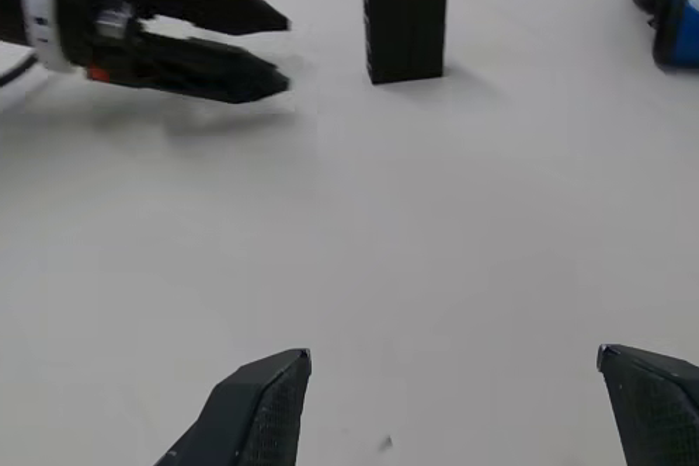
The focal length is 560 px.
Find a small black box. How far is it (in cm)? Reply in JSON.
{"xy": [404, 10], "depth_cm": 30.7}
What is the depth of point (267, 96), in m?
0.311
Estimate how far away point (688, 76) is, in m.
0.345
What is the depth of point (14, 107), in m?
0.327
